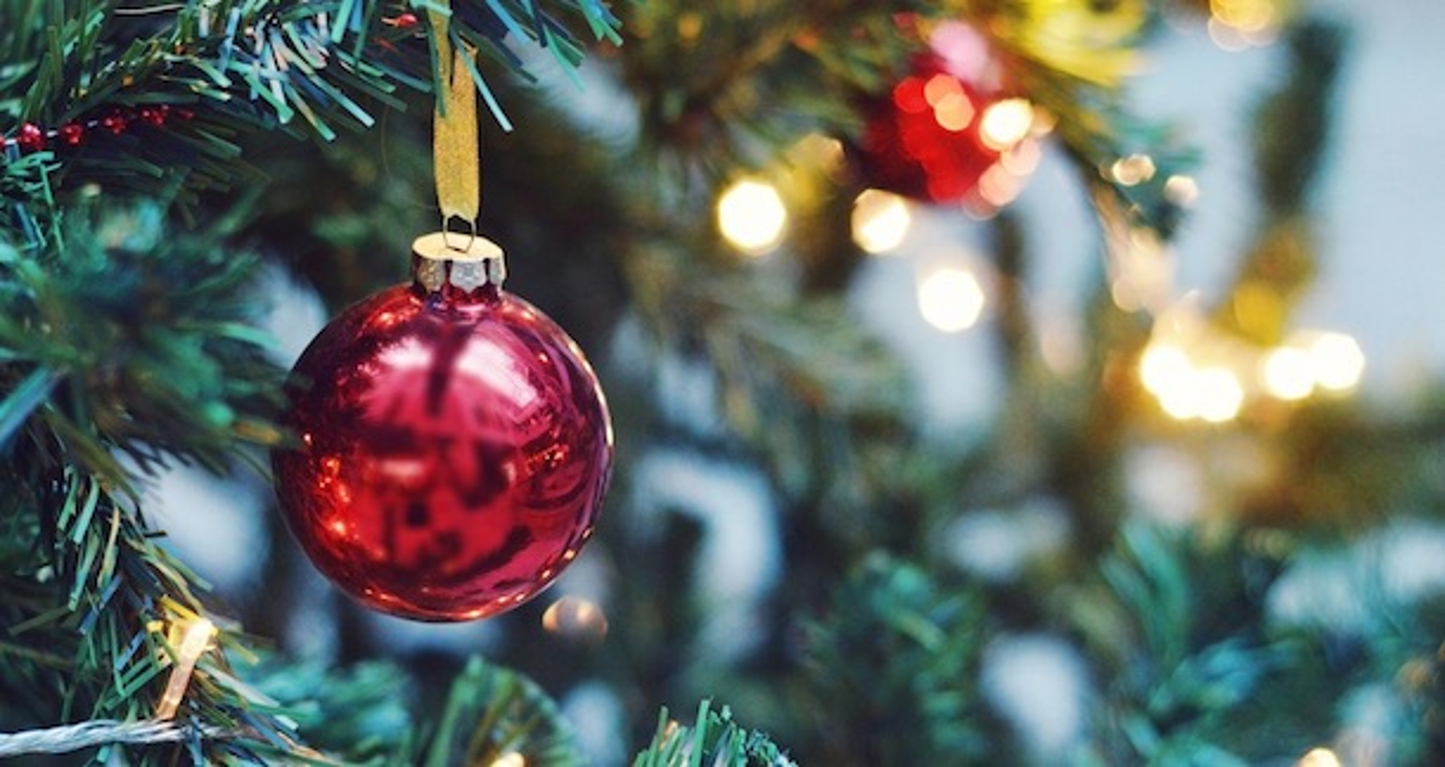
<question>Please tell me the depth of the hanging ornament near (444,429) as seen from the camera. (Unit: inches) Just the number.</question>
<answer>15.5</answer>
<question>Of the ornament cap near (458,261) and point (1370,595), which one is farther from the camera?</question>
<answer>point (1370,595)</answer>
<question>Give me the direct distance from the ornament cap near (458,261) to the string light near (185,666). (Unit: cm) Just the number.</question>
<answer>8.8</answer>
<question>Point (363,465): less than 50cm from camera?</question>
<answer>yes</answer>
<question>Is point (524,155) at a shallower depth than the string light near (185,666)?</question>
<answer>no</answer>
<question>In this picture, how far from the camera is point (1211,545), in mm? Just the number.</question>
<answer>532</answer>
